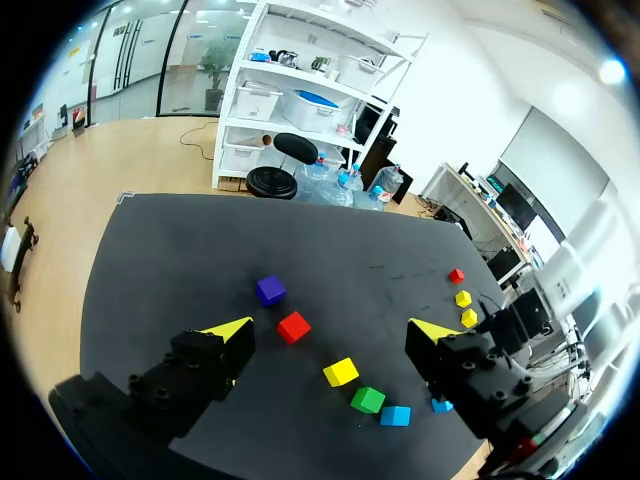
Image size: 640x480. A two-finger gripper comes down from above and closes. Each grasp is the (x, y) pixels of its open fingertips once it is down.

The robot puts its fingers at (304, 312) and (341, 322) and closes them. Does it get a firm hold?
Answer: No

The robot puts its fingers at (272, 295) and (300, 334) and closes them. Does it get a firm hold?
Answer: No

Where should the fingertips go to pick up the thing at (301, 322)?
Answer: [[279, 315], [304, 345]]

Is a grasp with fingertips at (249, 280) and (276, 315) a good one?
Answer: Yes

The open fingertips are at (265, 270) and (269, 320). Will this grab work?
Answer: Yes

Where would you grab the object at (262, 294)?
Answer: [[244, 304], [291, 285]]

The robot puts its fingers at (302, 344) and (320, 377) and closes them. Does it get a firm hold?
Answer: No

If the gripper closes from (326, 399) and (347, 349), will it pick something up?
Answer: Yes

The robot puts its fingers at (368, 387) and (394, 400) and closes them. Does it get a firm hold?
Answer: No

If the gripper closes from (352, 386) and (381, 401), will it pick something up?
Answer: Yes

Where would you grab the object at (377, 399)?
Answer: [[351, 422], [373, 380]]

